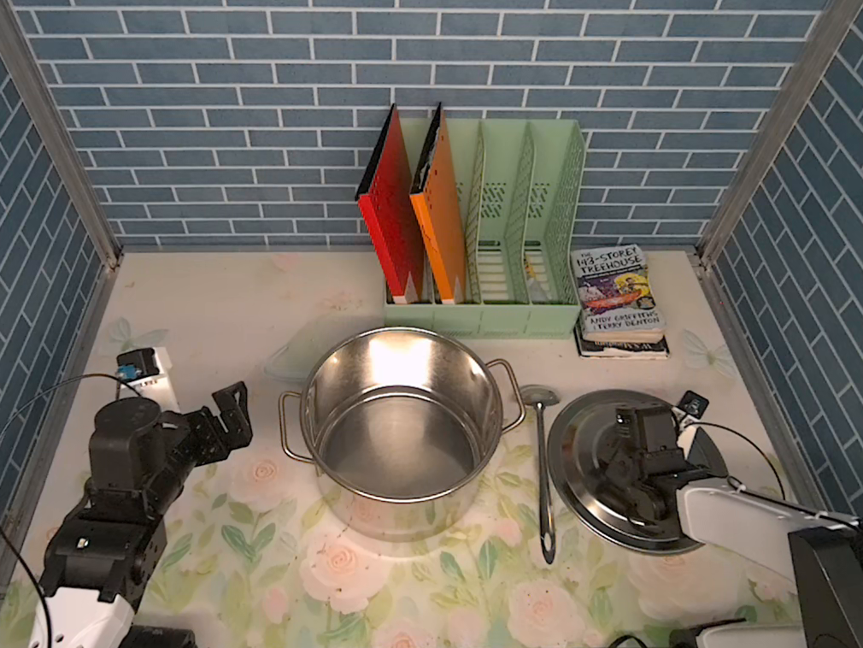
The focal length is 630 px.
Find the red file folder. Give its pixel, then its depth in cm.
(384, 194), 90.2 cm
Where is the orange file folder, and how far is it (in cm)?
(432, 191), 90.5 cm
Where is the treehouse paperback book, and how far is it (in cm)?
(618, 305), 108.6 cm
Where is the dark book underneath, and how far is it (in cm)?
(659, 345), 106.8 cm
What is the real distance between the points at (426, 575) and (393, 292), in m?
0.429
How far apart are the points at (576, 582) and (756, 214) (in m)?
0.736
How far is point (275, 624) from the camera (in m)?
0.805
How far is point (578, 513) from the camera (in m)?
0.897
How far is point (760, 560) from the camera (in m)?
0.553
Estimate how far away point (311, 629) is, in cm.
80.3
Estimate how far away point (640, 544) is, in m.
0.871
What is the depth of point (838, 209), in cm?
92.5
